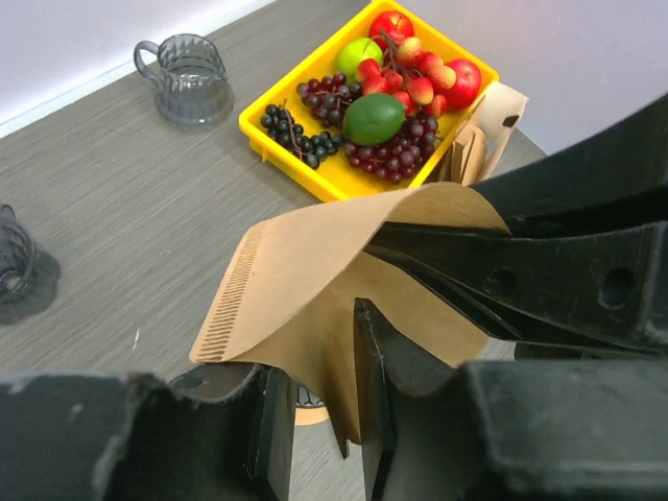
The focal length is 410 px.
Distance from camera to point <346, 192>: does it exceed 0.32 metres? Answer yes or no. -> yes
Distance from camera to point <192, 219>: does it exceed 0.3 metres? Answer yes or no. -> yes
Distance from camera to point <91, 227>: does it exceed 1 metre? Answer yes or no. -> no
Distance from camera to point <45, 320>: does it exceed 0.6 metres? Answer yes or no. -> no
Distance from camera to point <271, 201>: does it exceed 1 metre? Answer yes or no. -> no
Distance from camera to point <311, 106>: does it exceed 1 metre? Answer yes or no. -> no
